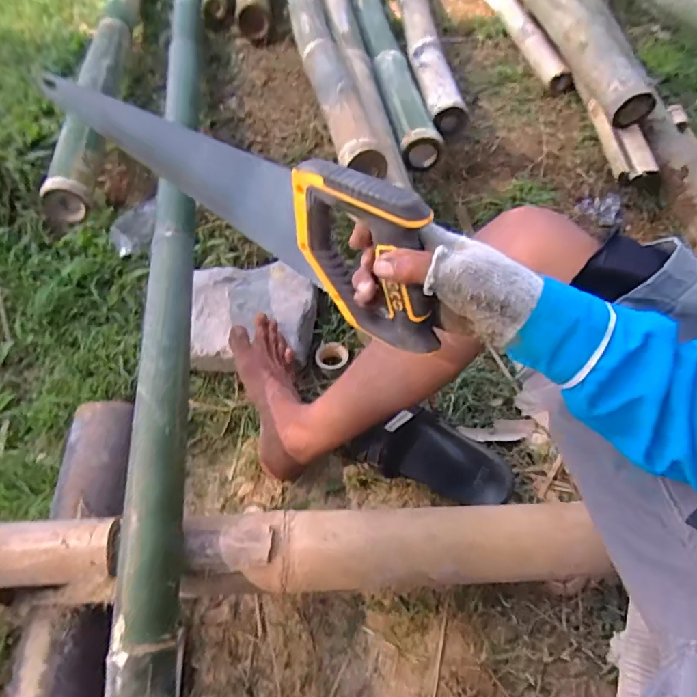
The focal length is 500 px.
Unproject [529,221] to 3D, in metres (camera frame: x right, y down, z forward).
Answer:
(0.175, -0.123, 0.484)

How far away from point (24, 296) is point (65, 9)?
3.440 feet

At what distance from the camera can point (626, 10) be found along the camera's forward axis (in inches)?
46.29

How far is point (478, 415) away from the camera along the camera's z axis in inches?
30.89

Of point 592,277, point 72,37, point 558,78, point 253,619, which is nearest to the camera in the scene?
point 592,277

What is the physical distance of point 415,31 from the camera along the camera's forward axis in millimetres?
1114

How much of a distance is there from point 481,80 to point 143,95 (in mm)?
777

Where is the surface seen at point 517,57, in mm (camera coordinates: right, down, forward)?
(387, -665, 1146)

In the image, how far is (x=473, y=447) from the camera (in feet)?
2.30

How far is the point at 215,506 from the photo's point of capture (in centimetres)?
73.6

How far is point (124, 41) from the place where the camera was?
1148 millimetres

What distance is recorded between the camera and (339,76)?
0.83m

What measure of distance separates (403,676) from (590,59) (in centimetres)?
101.8

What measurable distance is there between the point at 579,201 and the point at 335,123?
0.48 m

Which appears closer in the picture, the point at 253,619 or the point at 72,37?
the point at 253,619

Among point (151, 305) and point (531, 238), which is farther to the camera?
point (151, 305)

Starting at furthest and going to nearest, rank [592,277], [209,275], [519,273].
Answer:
[209,275], [592,277], [519,273]

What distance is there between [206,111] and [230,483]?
0.82 meters

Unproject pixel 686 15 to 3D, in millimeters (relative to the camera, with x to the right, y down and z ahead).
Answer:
(693, -683, 1027)

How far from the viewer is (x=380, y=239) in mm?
378

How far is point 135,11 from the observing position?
131.4 cm

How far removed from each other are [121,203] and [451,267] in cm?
93.0
